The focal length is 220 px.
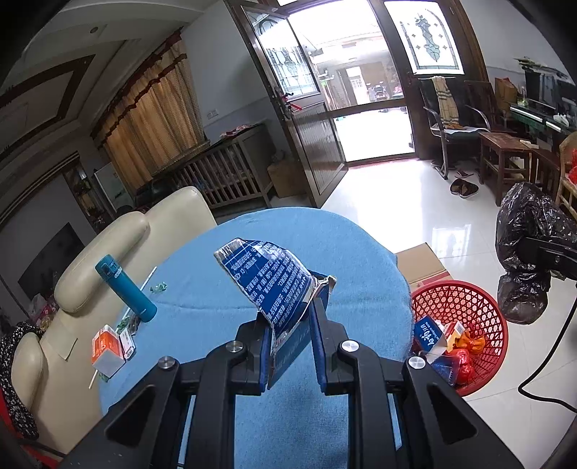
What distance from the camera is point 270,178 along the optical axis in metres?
2.213

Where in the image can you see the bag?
[512,225]

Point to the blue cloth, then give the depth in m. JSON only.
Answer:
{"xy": [216, 289], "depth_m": 0.509}

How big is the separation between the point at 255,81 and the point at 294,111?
3.331ft

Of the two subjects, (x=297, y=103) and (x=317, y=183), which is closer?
(x=297, y=103)

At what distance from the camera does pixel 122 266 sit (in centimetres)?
63.8

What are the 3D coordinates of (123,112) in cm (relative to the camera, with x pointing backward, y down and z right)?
(-226.5, -214.7, -260.2)

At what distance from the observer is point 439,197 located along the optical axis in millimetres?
1396

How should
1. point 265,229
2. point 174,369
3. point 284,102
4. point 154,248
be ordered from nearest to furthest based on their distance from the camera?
point 174,369, point 265,229, point 154,248, point 284,102

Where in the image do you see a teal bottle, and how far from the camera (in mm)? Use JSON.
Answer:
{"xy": [126, 289], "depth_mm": 449}

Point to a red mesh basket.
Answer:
[469, 307]

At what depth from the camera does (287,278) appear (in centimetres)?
10.6

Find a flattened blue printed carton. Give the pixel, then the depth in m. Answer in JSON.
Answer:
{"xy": [271, 281], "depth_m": 0.096}

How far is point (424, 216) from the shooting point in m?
1.304

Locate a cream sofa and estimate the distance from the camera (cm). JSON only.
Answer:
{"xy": [108, 249], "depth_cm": 58.0}

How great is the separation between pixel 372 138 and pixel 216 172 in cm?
184.9

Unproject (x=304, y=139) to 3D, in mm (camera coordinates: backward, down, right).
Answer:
(-1606, -862, 130)

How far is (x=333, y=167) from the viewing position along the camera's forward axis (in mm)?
2053

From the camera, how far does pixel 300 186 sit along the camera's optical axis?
84.54 inches

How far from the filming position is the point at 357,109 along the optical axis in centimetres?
196.7

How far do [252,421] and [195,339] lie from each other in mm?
220

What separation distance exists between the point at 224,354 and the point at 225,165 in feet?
7.182

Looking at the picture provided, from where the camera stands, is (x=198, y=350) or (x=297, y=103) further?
(x=297, y=103)
